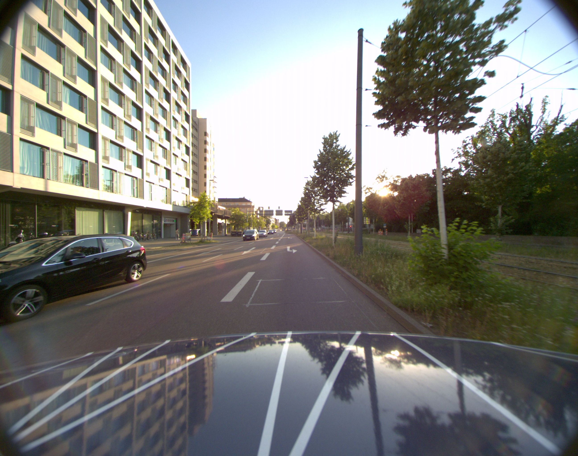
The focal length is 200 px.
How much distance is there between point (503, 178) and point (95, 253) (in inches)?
808

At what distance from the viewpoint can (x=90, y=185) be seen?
17.9m

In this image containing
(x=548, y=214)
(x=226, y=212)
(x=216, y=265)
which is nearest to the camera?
(x=216, y=265)

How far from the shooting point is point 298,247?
17.2m

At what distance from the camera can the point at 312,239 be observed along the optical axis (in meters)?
23.4

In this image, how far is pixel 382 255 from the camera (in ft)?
27.4

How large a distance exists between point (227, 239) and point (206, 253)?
2072 cm

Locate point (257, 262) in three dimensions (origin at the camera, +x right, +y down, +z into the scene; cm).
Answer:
(-165, 164, 1025)

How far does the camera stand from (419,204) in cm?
2248

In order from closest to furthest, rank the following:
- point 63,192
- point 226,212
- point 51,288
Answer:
point 51,288 < point 63,192 < point 226,212

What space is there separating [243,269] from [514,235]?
98.1ft

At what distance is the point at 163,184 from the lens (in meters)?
28.3

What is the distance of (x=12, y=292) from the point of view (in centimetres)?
365

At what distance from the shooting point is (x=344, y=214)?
5245 centimetres

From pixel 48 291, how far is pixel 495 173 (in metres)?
22.0

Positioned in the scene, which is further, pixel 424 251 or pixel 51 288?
pixel 51 288

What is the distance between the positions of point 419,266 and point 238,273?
5.96m

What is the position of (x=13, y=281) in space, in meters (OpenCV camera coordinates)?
(-5.05, 0.94, 3.71)

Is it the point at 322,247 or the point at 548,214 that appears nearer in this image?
the point at 322,247

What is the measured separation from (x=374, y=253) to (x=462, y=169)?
32.8 metres

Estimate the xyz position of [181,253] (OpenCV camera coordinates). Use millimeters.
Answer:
(-8523, 1791, 15915)

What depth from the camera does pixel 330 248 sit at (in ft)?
44.9
